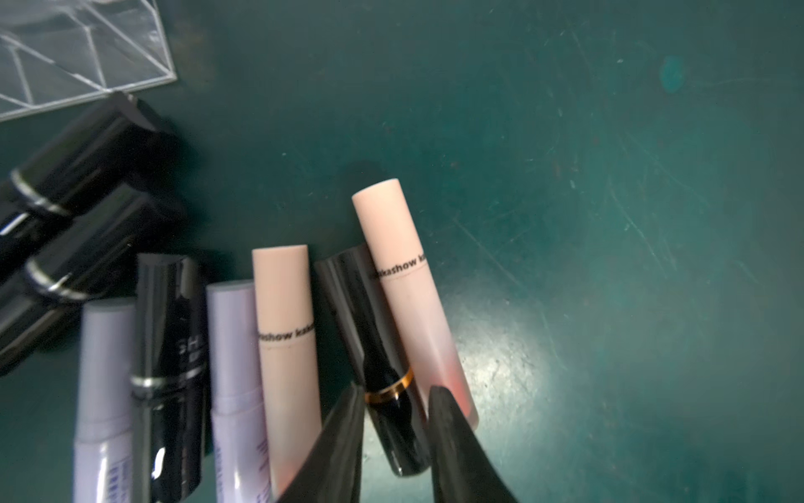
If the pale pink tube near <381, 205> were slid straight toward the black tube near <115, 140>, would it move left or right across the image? left
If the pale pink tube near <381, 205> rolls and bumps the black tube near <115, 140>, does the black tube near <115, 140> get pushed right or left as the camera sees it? left
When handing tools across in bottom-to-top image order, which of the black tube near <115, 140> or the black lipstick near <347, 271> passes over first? the black lipstick
